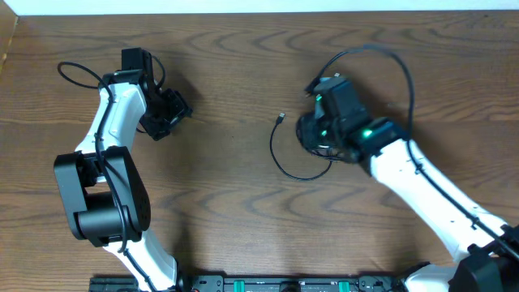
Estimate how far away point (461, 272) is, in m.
0.421
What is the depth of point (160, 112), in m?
0.771
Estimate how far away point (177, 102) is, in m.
0.814
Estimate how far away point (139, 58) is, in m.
0.715
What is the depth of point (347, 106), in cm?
59.1
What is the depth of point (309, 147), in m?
0.717
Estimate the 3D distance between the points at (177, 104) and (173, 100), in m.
0.014
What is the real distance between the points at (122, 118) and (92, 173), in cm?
9.3
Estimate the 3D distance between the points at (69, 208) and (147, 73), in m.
0.342
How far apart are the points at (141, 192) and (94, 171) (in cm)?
6.9
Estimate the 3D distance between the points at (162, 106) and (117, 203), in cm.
32.9
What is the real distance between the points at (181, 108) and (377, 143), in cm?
44.4
